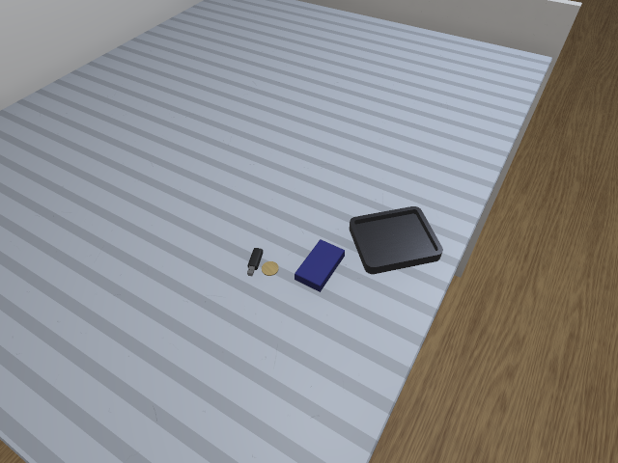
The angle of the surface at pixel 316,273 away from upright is 90°.
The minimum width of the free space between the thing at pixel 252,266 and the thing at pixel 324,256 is 6 centimetres.
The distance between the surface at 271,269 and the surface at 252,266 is 3 centimetres.
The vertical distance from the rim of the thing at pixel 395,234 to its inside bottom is 1 centimetre.
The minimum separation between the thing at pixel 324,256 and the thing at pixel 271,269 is 3 centimetres.
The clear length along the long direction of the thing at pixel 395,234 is 10 centimetres.
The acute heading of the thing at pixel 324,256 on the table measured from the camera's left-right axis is 59°.
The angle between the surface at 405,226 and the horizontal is 0°.
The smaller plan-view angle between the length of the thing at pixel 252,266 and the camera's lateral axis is 79°.
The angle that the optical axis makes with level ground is 49°.
